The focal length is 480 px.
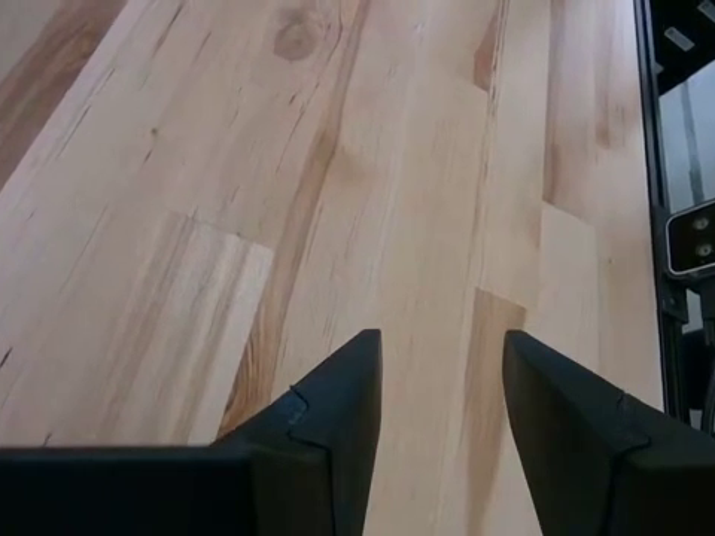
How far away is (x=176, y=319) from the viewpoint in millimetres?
176

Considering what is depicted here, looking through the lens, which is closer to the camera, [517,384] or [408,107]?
[517,384]

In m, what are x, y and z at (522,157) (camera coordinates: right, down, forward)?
(0.098, -0.066, 0.277)

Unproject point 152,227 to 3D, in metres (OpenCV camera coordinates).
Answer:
(-0.074, -0.015, 0.183)

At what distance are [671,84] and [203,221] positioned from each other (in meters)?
0.714

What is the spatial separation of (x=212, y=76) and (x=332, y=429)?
191 millimetres

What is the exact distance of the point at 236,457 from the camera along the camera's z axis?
3.6 cm

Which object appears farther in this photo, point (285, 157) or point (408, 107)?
point (408, 107)

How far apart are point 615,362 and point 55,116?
281 millimetres

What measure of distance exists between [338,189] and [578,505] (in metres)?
0.172

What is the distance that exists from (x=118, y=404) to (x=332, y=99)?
0.159 metres

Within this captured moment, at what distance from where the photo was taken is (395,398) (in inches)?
7.75

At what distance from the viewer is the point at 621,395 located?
0.229 feet

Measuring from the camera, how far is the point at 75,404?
6.15 inches

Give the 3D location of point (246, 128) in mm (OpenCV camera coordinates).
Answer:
(-47, -59, 212)

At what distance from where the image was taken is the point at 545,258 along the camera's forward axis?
257 mm

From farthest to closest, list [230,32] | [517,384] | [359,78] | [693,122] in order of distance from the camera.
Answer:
[693,122], [359,78], [230,32], [517,384]

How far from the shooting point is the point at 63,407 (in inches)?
6.09

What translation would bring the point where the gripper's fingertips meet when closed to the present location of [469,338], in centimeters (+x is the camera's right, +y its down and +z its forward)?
(3.1, 1.3, 11.3)

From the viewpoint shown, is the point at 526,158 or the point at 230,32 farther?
the point at 526,158

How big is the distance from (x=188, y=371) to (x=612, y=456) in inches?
5.71

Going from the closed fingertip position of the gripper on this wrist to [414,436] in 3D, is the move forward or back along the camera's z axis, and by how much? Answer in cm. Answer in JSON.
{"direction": "forward", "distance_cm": 8.7}

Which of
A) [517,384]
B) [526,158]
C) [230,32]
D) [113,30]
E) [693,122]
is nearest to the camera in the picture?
[517,384]

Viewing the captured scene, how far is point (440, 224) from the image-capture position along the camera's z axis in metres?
0.236

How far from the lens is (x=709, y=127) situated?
8.430 ft

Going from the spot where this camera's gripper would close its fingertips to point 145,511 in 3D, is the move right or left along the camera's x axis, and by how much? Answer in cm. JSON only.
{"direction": "left", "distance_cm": 3.6}

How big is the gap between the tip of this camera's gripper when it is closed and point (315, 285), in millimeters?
101
